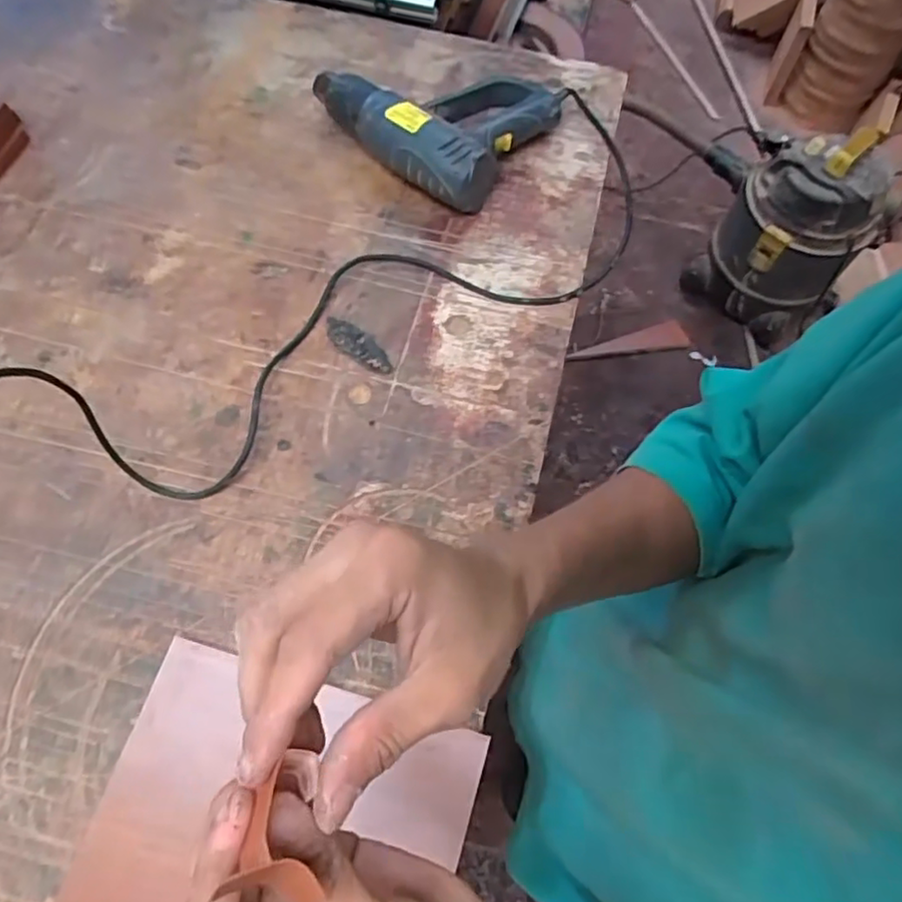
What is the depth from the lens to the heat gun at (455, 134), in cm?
77.9
